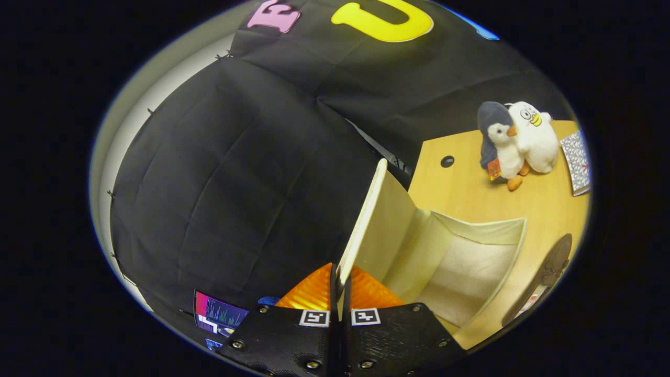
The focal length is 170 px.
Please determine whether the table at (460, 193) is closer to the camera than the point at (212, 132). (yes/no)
Yes.
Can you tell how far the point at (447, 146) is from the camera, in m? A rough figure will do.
~0.56 m.
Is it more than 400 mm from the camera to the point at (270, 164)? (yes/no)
Yes.
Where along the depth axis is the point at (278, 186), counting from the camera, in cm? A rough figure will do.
~77 cm.
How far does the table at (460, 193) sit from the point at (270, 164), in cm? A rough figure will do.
~77 cm.
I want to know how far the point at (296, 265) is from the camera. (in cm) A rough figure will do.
~82 cm.
